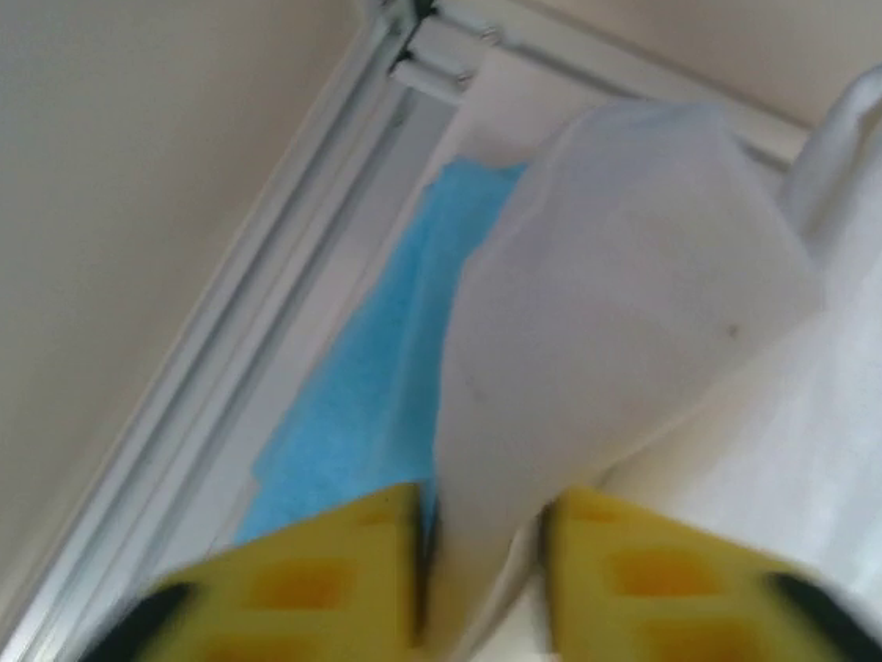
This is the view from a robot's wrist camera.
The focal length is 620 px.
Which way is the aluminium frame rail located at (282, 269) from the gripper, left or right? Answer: Left.
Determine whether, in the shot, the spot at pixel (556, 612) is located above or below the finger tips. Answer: Below.
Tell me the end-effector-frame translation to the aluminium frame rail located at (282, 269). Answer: 96 mm left, 53 mm down, 206 mm forward.
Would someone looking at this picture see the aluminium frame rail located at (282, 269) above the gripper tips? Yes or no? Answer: Yes.
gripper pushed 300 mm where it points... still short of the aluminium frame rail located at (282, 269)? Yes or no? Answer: No.
